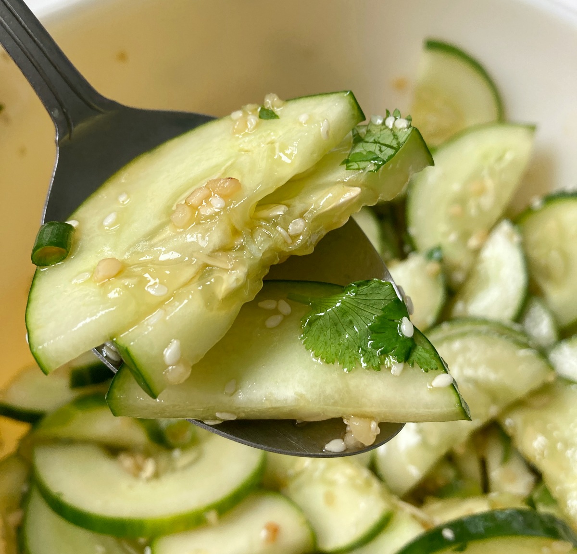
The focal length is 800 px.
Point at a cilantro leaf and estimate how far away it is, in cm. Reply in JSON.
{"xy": [377, 142], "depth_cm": 10.5}
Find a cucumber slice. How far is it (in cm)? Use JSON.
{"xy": [285, 376], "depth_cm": 10.2}
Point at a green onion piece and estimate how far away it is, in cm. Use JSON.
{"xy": [52, 243], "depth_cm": 10.1}
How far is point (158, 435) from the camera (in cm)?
14.7
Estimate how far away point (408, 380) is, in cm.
10.0
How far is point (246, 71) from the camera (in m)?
0.15
